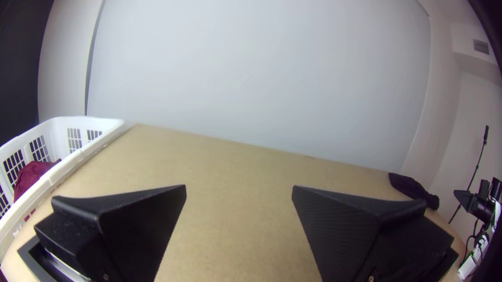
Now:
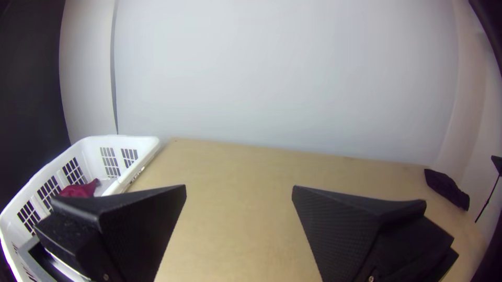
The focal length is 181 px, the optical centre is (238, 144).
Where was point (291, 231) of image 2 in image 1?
[247, 212]
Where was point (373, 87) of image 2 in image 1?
[339, 93]
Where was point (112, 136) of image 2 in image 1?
[80, 117]
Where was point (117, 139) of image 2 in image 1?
[85, 120]
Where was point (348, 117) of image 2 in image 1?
[311, 120]
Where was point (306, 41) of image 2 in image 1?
[277, 44]
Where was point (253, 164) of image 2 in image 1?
[213, 152]
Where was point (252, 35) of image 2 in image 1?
[226, 34]
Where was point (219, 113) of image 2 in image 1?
[185, 105]
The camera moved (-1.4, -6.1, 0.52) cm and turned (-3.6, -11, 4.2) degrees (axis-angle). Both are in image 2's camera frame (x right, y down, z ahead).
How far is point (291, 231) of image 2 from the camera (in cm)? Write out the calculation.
In image 1: (247, 212)
Lens distortion: too large to triangulate
Estimated depth ~ 28.5 cm
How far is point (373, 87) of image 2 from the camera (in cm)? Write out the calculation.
In image 1: (339, 93)
Lens distortion: too large to triangulate
Estimated depth ~ 52.8 cm
